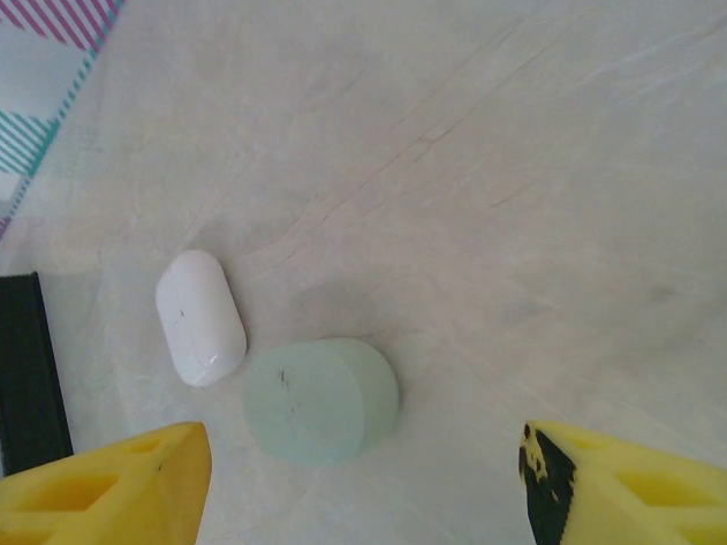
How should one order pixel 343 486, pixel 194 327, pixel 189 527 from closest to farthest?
pixel 189 527 → pixel 343 486 → pixel 194 327

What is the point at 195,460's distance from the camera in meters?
0.085

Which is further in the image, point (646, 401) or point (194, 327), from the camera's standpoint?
point (194, 327)

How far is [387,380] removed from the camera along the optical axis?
0.147m

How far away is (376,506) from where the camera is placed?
161 mm

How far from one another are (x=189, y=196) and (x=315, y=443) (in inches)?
5.84

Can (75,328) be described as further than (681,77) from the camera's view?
Yes

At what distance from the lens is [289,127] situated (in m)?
0.183

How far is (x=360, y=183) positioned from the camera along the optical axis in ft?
0.530

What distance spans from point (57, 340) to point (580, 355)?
39.8cm

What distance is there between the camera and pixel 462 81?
0.136m

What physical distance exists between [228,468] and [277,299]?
0.305 ft

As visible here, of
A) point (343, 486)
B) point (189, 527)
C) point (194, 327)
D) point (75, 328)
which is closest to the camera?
point (189, 527)

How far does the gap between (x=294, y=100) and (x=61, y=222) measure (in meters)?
0.271

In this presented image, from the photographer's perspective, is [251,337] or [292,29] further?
[251,337]

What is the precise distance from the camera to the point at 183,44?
0.232 meters

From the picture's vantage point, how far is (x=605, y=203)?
0.371 feet

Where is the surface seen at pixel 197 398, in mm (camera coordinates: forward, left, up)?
(233, 86, -65)

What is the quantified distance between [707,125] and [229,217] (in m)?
0.177

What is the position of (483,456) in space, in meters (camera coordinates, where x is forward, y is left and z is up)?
(0.135, -0.036, -0.055)

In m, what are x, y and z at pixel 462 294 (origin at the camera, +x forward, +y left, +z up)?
(0.138, -0.030, -0.007)

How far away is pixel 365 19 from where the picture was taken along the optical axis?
0.158 metres

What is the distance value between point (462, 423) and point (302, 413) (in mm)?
51
